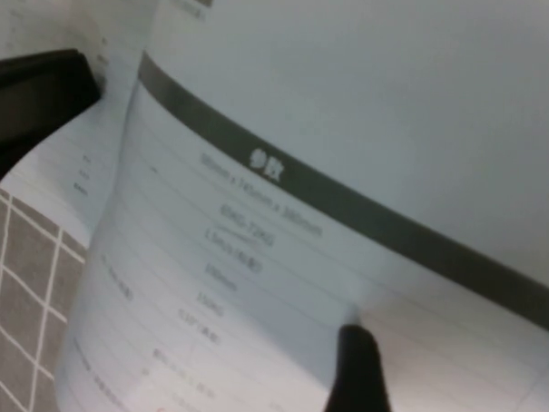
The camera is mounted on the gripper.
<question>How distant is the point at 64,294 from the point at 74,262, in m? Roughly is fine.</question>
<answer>About 0.02 metres, straight-line.</answer>
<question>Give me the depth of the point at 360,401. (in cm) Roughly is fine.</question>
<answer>Its depth is about 9 centimetres.</answer>
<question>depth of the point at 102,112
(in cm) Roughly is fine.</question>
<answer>The point at 102,112 sits about 24 centimetres away.</answer>
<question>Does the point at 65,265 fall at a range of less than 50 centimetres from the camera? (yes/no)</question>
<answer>Yes</answer>
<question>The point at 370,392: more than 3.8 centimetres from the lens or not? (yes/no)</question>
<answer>Yes</answer>
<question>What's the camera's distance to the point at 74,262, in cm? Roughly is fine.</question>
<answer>29 centimetres, roughly.</answer>
